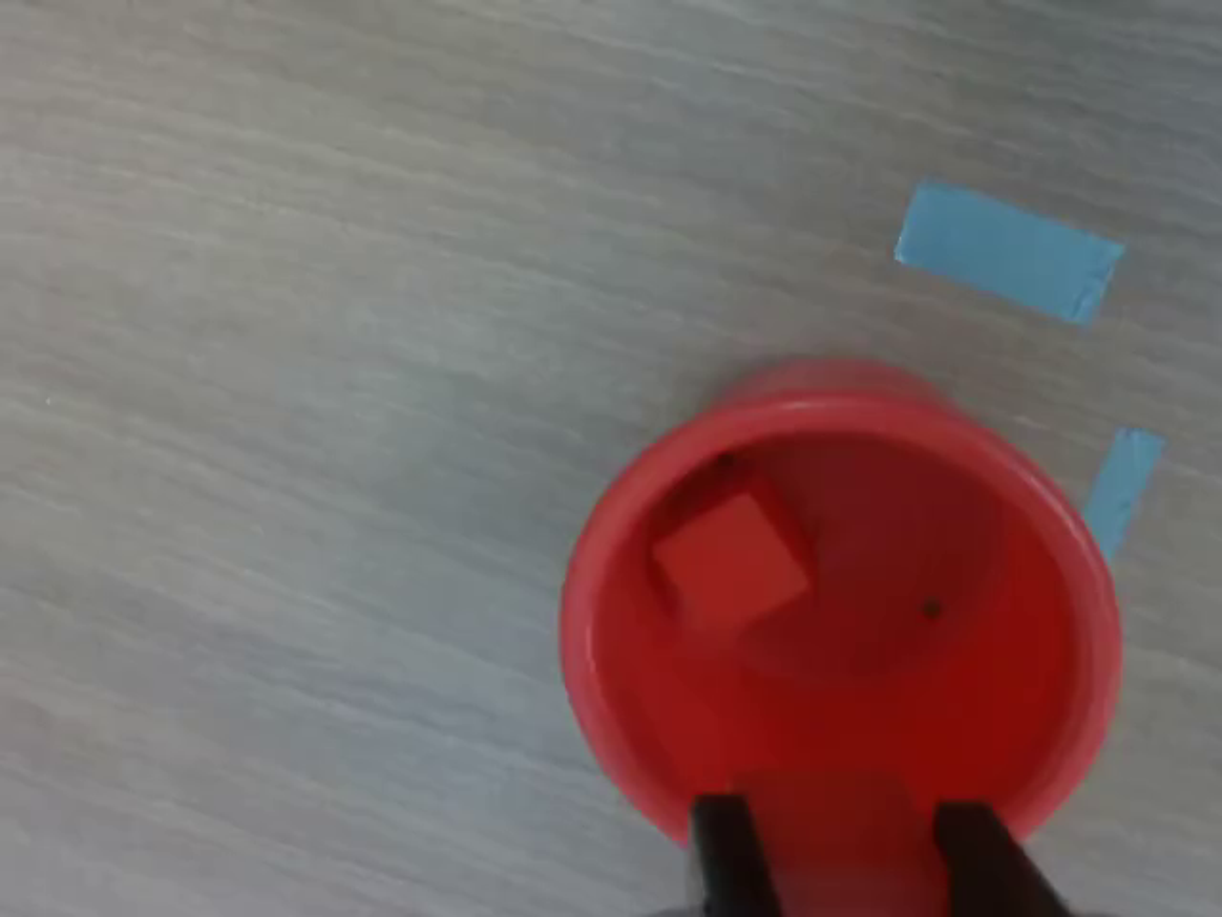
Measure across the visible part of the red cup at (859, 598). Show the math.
Actual size: about 9.2 cm
Edge pixels: (563, 603), (1114, 594)
Apparent size = sqrt((1114 - 563)^2 + (603 - 594)^2) = 551 px
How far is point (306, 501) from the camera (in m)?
0.297
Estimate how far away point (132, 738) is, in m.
0.329
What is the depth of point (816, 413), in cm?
19.3
